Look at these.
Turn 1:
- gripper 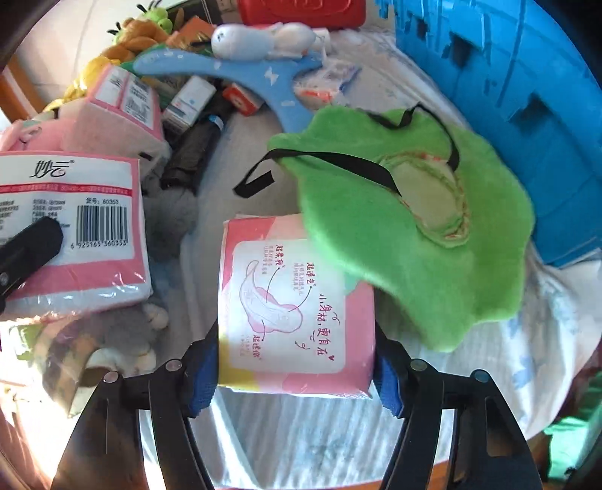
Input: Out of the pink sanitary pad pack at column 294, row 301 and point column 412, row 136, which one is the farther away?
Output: Point column 412, row 136.
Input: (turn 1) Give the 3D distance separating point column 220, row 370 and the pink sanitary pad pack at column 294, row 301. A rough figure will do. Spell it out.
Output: Two inches.
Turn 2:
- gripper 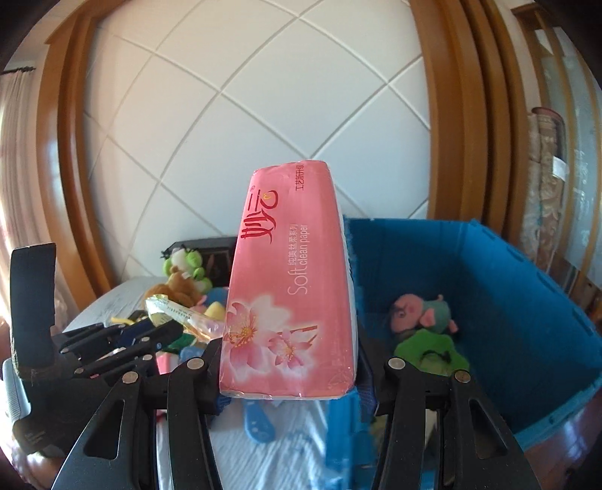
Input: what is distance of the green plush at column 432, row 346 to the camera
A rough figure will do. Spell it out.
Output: Eighteen inches.
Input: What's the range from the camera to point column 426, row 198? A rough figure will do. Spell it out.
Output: Thirty inches.
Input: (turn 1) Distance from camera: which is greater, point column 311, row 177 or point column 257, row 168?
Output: Point column 257, row 168.
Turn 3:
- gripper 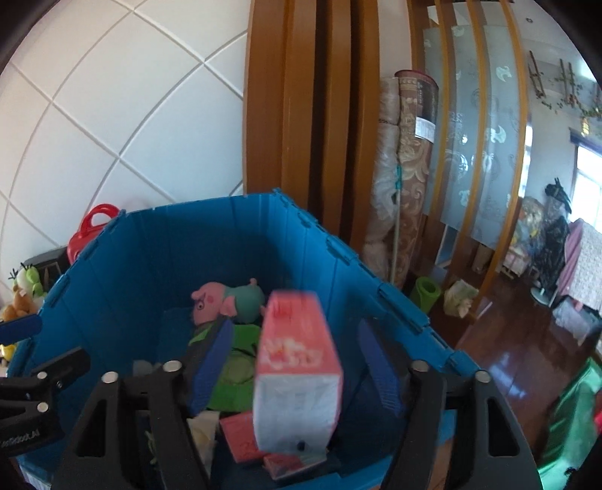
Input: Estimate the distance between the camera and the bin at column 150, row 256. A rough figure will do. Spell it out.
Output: Twenty inches.
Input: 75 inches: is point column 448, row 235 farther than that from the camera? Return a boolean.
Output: False
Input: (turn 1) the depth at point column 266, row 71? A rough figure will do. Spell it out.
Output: Seven inches.
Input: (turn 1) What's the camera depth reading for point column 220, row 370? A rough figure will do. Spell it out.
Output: Four inches.
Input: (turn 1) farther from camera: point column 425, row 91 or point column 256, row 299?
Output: Point column 425, row 91.
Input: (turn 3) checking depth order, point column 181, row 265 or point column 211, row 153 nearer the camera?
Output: Point column 181, row 265.
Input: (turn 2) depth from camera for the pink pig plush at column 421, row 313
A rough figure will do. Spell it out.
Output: Twenty-one inches.
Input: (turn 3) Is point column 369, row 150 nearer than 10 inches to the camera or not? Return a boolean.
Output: False
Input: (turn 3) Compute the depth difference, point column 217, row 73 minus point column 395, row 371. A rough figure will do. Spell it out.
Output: Nineteen inches.
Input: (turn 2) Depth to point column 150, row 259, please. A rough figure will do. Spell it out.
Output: Thirty-six inches.
